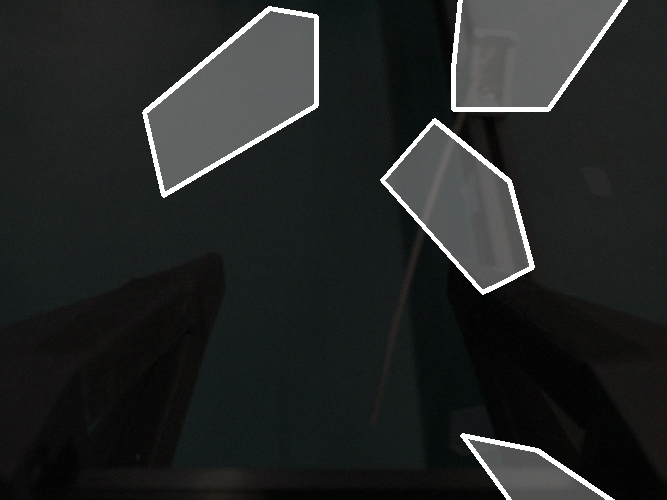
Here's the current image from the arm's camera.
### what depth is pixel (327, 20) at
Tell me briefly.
389 mm.

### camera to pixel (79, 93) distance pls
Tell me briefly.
Depth: 336 mm.

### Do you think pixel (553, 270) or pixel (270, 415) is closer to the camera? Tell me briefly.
Pixel (270, 415), I think.

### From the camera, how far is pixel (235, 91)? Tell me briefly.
Looks like 349 mm.

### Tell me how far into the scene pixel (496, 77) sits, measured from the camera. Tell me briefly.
Depth: 311 mm.

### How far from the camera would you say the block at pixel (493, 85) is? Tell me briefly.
About 312 mm.

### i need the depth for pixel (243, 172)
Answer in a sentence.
It's 320 mm away.

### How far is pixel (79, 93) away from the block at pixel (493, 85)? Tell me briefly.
Around 205 mm.

